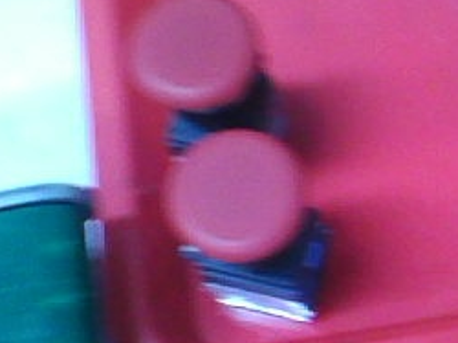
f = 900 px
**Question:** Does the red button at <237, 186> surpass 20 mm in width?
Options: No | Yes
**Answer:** Yes

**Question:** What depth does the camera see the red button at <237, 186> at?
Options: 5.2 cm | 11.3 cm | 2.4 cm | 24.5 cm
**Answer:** 24.5 cm

